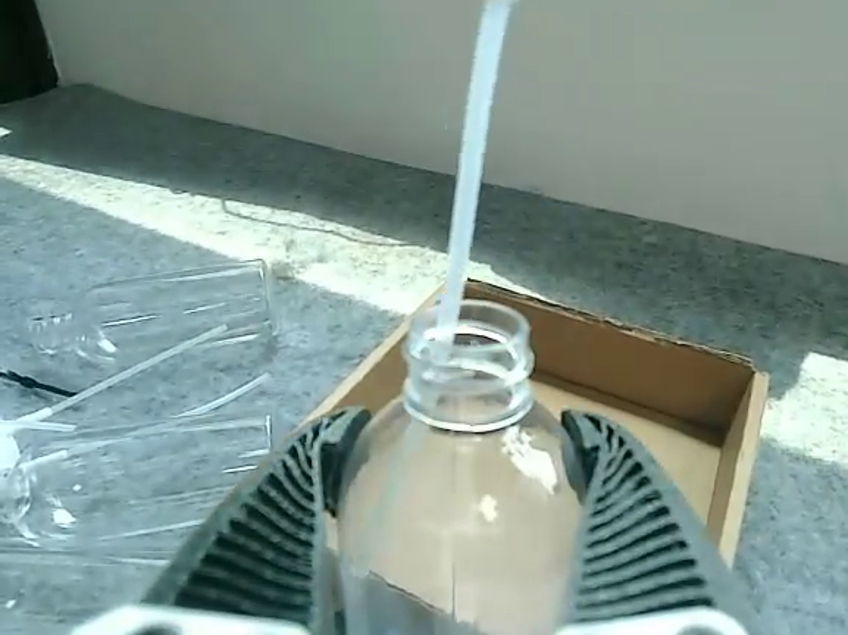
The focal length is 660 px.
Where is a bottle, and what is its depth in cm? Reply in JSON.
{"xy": [459, 515], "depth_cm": 9.6}
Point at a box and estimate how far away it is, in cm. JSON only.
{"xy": [691, 400], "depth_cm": 30.1}
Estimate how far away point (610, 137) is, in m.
0.461
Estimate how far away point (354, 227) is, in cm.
45.6
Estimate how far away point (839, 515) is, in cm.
27.2
